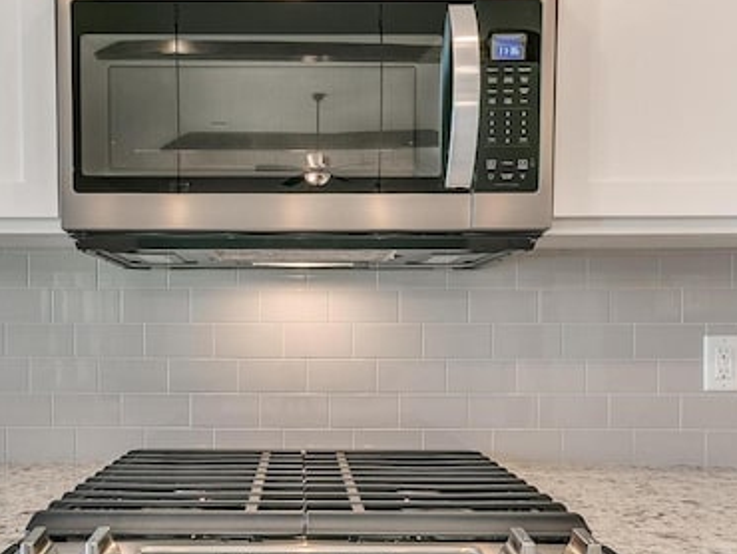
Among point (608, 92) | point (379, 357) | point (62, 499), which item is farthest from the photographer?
point (379, 357)

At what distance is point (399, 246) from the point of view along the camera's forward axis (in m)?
1.30

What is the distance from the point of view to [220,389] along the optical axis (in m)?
1.55

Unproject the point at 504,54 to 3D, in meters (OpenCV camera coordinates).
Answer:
(0.20, -0.34, 1.24)

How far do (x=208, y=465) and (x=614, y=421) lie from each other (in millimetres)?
845

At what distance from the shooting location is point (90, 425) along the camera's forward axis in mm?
1517

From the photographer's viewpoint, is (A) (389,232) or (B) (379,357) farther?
(B) (379,357)

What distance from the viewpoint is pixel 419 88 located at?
4.02ft

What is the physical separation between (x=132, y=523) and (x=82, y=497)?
0.15m

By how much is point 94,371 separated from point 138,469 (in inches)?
11.7

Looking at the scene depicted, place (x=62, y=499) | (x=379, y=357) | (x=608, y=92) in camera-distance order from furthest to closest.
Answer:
(x=379, y=357) > (x=608, y=92) > (x=62, y=499)

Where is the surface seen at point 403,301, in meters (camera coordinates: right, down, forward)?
(0.07, 0.05, 1.60)

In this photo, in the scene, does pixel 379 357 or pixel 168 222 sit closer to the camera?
pixel 168 222

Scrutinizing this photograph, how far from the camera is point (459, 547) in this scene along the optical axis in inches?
39.7

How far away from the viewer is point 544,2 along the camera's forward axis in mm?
1256

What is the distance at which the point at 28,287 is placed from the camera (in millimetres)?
1514

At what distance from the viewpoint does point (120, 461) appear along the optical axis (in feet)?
4.57

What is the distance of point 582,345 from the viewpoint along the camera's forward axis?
5.35 ft

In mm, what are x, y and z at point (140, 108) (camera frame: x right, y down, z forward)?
(-356, -260, 1185)

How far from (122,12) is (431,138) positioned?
51cm

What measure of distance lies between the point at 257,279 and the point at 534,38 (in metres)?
0.69

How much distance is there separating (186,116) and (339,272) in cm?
52
